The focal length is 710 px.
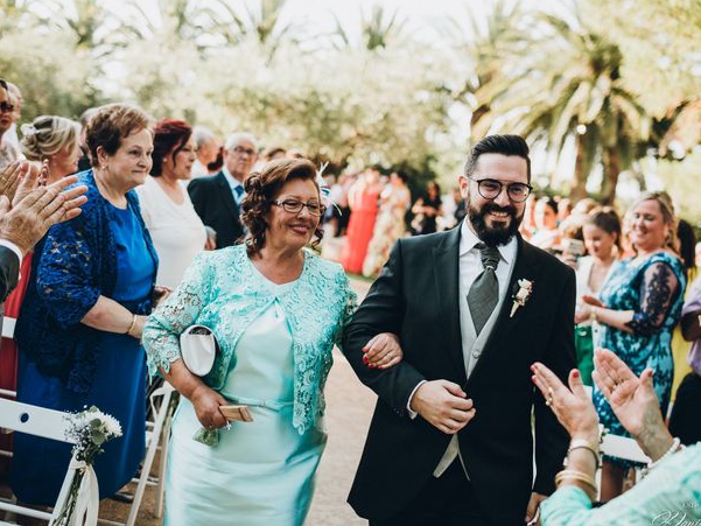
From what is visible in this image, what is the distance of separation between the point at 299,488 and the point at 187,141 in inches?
113

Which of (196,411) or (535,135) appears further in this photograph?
(535,135)

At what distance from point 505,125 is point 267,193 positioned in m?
17.3

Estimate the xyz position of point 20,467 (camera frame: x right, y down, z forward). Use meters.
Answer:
(-1.60, 0.99, 3.44)

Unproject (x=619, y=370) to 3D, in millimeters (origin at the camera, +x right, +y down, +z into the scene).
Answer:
(840, 335, 2193)

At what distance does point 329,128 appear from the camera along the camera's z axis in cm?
2401

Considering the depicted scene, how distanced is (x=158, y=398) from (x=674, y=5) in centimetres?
684

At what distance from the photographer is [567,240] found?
5901 mm

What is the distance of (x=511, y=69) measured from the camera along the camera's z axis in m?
19.0

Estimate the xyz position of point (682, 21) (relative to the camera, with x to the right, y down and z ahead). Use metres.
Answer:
(3.65, -2.65, 7.73)

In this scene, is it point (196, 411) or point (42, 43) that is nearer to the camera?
point (196, 411)

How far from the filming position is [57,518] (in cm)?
274

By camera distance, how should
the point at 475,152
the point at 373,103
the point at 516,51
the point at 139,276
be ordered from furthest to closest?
the point at 373,103 > the point at 516,51 > the point at 139,276 > the point at 475,152

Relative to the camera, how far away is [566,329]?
2.76 metres

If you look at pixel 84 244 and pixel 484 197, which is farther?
pixel 84 244

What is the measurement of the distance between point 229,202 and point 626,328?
3.45 m

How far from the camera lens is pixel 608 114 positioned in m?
17.0

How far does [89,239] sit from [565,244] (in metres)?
4.01

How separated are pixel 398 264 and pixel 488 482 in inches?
35.6

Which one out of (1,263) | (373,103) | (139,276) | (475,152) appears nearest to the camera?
(1,263)

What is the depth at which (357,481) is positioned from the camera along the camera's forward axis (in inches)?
111

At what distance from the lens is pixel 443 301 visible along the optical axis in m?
2.69

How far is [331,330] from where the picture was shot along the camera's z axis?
9.73 ft
